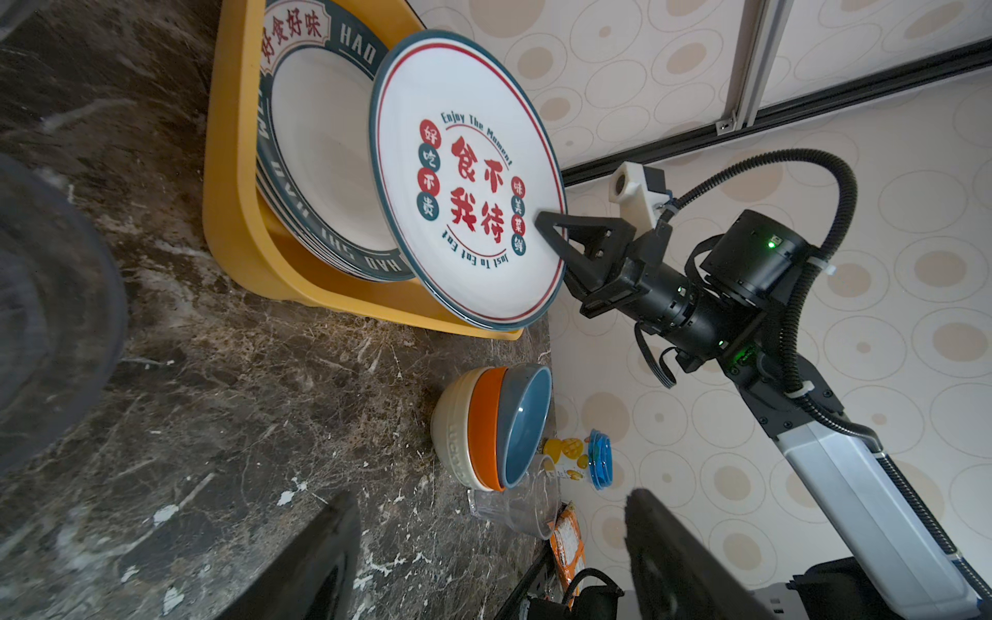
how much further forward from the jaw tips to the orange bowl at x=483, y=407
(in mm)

Roughly 185 millimetres

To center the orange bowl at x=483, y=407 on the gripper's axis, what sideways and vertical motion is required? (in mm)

4 millimetres to the left, 129 millimetres down

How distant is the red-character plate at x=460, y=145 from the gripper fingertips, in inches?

Roughly 9.1 inches

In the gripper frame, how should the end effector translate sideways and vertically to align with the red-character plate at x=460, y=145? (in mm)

19 millimetres to the left, 75 millimetres up

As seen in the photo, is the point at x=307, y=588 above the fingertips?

No

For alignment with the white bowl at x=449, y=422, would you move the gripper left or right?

Left

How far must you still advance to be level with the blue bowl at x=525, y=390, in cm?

Roughly 18.9 centimetres

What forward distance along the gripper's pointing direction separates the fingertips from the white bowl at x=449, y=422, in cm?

Roughly 18.7 centimetres

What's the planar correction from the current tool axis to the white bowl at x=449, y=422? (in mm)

36 millimetres to the left, 148 millimetres down

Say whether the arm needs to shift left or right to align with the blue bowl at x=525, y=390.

Right

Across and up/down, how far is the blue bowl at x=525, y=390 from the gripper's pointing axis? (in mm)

34 millimetres to the right, 114 millimetres down

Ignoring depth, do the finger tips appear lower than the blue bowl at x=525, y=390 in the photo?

Yes

